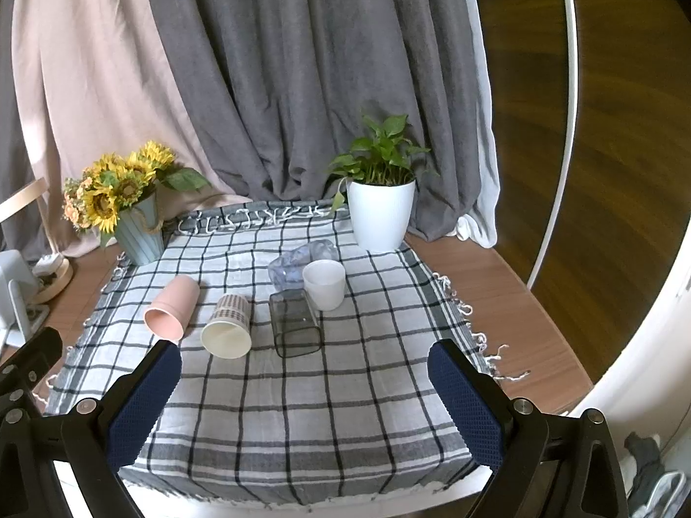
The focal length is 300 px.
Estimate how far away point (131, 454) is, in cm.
6.4
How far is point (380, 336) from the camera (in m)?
0.437
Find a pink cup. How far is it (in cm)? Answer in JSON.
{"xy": [167, 317], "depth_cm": 46.5}
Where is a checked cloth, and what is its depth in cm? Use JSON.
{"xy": [352, 416], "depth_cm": 33.3}
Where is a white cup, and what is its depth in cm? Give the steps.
Position in the image: (322, 275)
Endpoints: (323, 259), (323, 310)
Apparent size = 310 − 259 = 51 px
True size ≈ 8.5 cm
Distance from the camera = focal length × true size / apparent size = 300 × 8.5 / 51 = 50.0 cm
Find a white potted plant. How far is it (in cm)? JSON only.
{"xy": [377, 169], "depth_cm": 56.4}
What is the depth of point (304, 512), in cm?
29.0
